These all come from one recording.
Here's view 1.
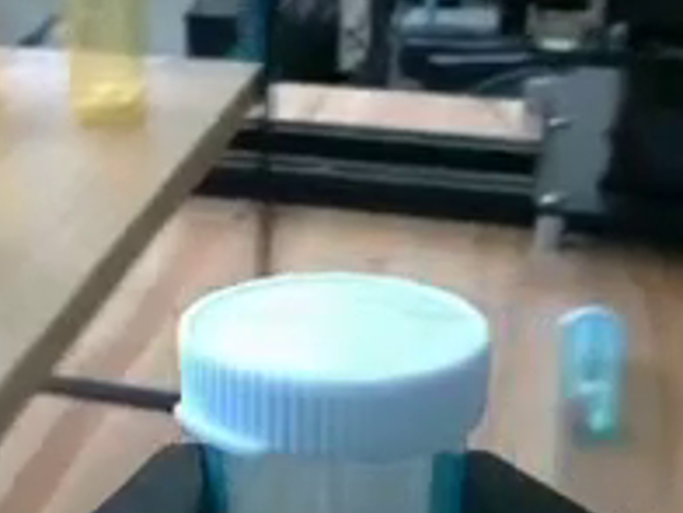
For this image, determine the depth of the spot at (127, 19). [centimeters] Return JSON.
{"result_cm": 33}
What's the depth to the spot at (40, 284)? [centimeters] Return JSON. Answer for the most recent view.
{"result_cm": 25}
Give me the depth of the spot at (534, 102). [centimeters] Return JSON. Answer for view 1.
{"result_cm": 72}
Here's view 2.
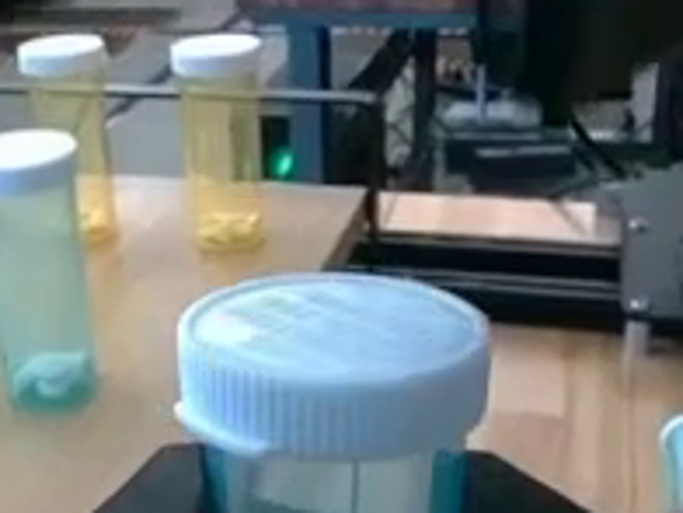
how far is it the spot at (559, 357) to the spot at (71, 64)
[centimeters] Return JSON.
{"result_cm": 33}
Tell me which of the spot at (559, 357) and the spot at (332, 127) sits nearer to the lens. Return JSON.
{"result": "spot at (559, 357)"}
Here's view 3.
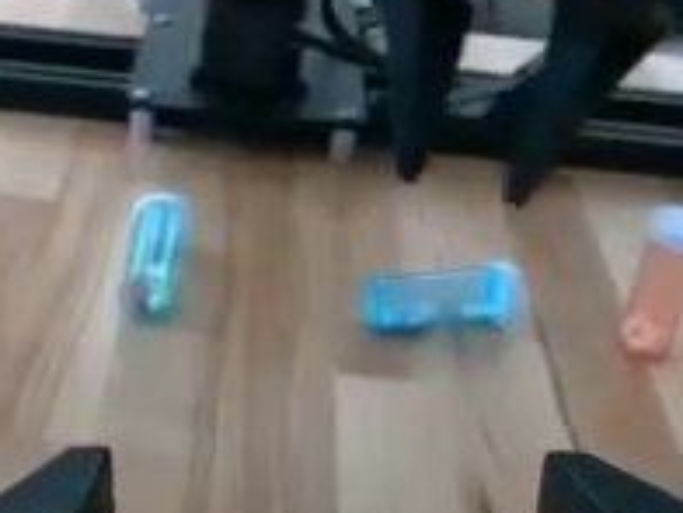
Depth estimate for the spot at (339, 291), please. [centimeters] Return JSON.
{"result_cm": 50}
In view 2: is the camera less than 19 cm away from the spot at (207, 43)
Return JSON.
{"result": false}
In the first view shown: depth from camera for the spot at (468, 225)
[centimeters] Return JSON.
{"result_cm": 60}
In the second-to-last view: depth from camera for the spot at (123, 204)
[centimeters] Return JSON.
{"result_cm": 38}
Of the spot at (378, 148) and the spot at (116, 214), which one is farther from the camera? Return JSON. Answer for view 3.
{"result": "spot at (378, 148)"}
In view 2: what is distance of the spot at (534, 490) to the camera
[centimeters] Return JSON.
{"result_cm": 10}
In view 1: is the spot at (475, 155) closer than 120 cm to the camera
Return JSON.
{"result": true}
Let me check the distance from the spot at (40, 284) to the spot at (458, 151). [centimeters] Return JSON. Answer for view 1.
{"result_cm": 42}
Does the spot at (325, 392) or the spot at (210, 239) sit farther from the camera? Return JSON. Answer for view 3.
{"result": "spot at (210, 239)"}
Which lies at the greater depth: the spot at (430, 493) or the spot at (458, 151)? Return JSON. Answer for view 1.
{"result": "spot at (458, 151)"}
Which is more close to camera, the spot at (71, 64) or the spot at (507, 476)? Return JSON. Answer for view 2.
{"result": "spot at (507, 476)"}
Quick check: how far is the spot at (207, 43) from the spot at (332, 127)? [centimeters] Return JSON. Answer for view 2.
{"result_cm": 143}
